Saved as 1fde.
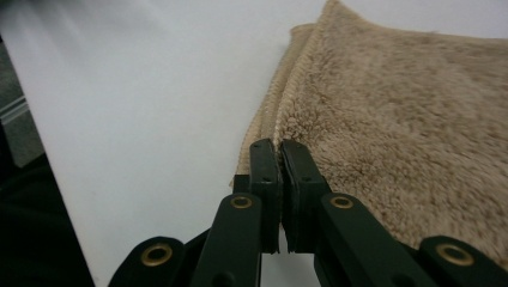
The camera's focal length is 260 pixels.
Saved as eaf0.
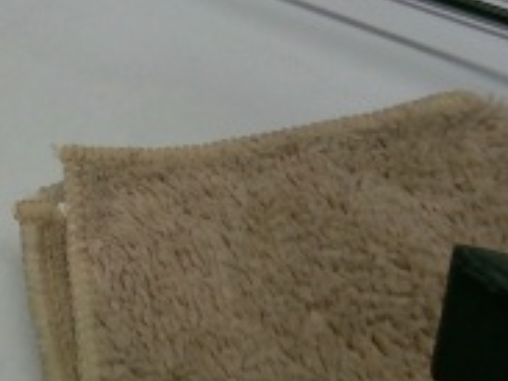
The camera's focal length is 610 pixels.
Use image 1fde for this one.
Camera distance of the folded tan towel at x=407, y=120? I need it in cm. Somewhere near 11 cm.
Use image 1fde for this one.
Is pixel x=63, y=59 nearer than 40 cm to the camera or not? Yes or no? yes
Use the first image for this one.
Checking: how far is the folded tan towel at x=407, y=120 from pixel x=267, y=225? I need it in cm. approx 8 cm
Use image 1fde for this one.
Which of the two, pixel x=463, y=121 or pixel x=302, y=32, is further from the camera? Pixel x=302, y=32 is further.
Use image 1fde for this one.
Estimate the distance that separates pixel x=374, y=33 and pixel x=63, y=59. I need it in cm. Around 22 cm, point to point.
